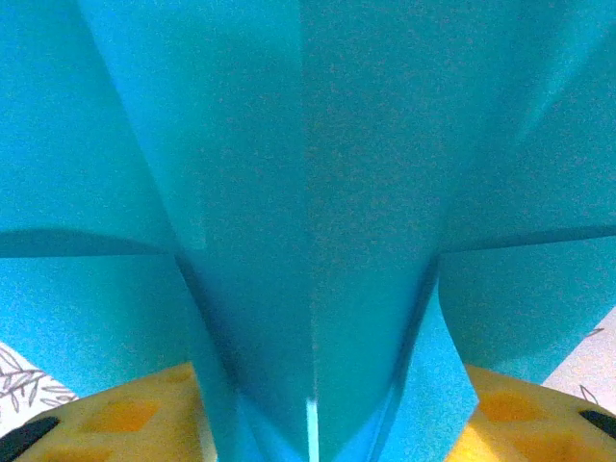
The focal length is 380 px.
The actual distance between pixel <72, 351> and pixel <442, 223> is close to 0.087 metres.
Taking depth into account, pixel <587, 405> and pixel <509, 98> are 0.058 metres apart.
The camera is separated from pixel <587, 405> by 0.065 metres.
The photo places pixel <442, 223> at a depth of 0.081 metres.
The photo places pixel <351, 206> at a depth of 0.071 metres.
